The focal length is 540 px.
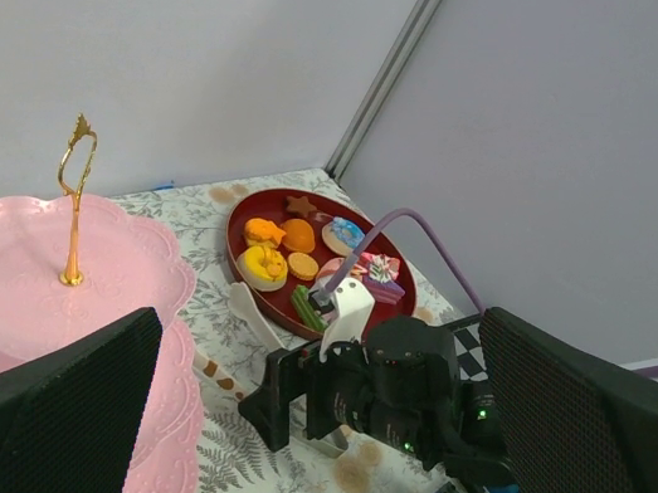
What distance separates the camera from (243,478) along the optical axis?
0.525 metres

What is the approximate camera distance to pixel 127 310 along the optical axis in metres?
0.349

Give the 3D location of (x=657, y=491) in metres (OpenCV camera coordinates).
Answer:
(0.043, 0.032, 0.070)

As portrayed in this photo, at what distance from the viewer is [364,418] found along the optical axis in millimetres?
472

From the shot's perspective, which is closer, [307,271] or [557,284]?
[307,271]

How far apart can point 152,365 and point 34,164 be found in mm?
573

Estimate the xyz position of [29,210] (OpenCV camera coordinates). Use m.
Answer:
(-0.211, -0.025, 0.378)

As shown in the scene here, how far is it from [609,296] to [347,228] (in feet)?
1.324

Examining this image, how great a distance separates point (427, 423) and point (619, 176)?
1.690 feet

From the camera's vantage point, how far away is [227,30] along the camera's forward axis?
0.660 m

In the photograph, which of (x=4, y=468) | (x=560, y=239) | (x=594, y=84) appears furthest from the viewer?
(x=560, y=239)

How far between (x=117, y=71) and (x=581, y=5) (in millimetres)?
616

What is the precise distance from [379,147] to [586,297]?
43.8cm

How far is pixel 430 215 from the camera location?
963mm

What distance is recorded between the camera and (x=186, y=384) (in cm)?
43.8

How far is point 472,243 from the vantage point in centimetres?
92.3

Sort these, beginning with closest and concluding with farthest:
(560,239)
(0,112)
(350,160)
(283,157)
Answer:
(0,112), (560,239), (283,157), (350,160)

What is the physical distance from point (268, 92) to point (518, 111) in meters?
0.381

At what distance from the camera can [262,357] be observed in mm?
642

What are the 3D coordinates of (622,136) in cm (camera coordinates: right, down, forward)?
(40.4, -15.2, 74.1)

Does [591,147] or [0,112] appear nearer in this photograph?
[0,112]

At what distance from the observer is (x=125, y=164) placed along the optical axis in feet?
2.326

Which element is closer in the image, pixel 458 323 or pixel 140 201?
pixel 140 201
